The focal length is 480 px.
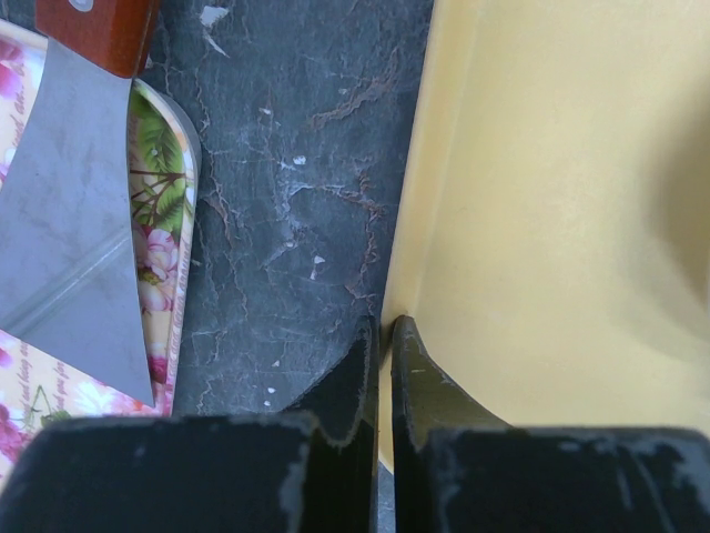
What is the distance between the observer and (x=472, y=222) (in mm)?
130

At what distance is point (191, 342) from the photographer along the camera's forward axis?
181 millimetres

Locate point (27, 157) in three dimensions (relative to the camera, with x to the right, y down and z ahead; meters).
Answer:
(-0.092, -0.031, 0.142)

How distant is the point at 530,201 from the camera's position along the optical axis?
4.85 inches

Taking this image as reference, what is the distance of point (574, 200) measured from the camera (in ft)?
0.392

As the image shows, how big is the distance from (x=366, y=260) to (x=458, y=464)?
0.382 ft

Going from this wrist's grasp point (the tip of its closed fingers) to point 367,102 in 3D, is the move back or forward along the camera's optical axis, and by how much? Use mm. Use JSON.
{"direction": "back", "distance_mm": 23}

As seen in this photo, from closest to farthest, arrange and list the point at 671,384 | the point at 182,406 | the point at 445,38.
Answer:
the point at 445,38, the point at 671,384, the point at 182,406

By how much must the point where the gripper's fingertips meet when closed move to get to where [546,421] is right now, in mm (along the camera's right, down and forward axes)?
(53, 32, 4)

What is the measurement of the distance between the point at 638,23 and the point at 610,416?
0.113m

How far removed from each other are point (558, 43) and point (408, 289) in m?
0.075

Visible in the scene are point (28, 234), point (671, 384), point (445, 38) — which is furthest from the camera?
point (28, 234)

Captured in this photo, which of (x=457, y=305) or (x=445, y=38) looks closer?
(x=445, y=38)

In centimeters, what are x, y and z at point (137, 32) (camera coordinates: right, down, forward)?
(-4.8, -5.2, 11.0)

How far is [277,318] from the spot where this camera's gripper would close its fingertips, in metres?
0.040

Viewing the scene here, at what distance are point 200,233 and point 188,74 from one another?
48 millimetres

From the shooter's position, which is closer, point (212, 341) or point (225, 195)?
point (225, 195)

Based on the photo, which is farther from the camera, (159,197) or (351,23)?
(159,197)

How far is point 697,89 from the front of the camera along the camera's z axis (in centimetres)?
10.1

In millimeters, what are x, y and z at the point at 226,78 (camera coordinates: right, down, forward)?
(-34, -51, 132)

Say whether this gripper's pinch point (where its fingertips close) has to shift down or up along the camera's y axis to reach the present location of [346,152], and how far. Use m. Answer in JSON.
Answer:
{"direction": "up", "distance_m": 0.050}

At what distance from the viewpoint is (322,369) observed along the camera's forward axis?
0.171m

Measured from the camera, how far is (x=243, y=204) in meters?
0.149

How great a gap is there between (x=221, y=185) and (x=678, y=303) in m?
0.135

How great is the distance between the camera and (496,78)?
0.112m

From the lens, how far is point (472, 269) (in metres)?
0.136

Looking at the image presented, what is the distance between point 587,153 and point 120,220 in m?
0.130
